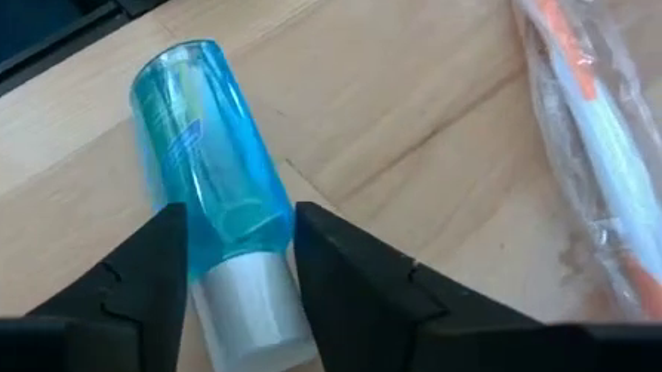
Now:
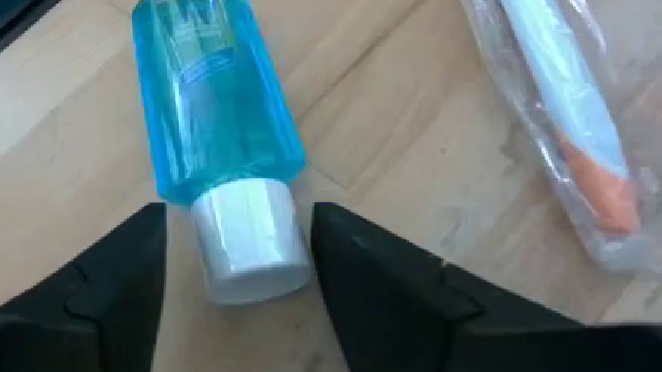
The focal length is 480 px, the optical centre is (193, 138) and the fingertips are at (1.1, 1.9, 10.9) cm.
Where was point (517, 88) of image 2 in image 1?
[584, 198]
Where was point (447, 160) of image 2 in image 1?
[506, 257]
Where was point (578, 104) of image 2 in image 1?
[646, 222]
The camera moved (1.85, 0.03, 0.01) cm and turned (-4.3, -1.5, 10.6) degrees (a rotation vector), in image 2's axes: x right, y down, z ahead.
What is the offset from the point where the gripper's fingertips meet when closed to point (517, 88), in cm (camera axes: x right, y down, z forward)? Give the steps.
Same point in image 1: (584, 198)
Lens distortion: small
With the camera's turn undone = (584, 198) rotated by (4.3, 1.5, -10.6) degrees = (606, 87)
Shift in x = 606 − 517 = 89 px
Pixels from centre = 606 − 193 = 413 px
Depth = (focal length × move right − pixels from centre × move ahead) ÷ shift = (480 × 1.85 − 413 × 0.01) ÷ 89 = (888 − 4.13) ÷ 89 = 883.87 ÷ 89 = 9.9 cm
Right of the camera = (x − centre x) × depth ÷ focal length = (517 − 193) × 9.9 ÷ 480 = 6.7 cm
Down from the camera = (y − centre y) × depth ÷ focal length = (88 − 138) × 9.9 ÷ 480 = -1.0 cm
From the fingertips = (right, down, depth) − fingertips = (6.7, -1.0, 9.9) − (1.1, 1.9, 10.9) = (5.6, -2.9, -1.0) cm
Between the fingers? no
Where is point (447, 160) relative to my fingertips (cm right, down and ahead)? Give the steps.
Same point in image 1: (506, 257)
Lens distortion: small
With the camera's turn undone = (506, 257) rotated by (4.3, 1.5, -10.6) degrees = (534, 161)
Shift in x = 534 − 447 = 87 px
Pixels from centre = 534 − 193 = 341 px
Depth = (focal length × move right − pixels from centre × move ahead) ÷ shift = (480 × 1.85 − 341 × 0.01) ÷ 87 = (888 − 3.41) ÷ 87 = 884.59 ÷ 87 = 10.2 cm
Right of the camera = (x − centre x) × depth ÷ focal length = (447 − 193) × 10.2 ÷ 480 = 5.4 cm
Down from the camera = (y − centre y) × depth ÷ focal length = (160 − 138) × 10.2 ÷ 480 = 0.5 cm
From the fingertips = (right, down, depth) − fingertips = (5.4, 0.5, 10.2) − (1.1, 1.9, 10.9) = (4.3, -1.4, -0.7) cm
Between the fingers? maybe
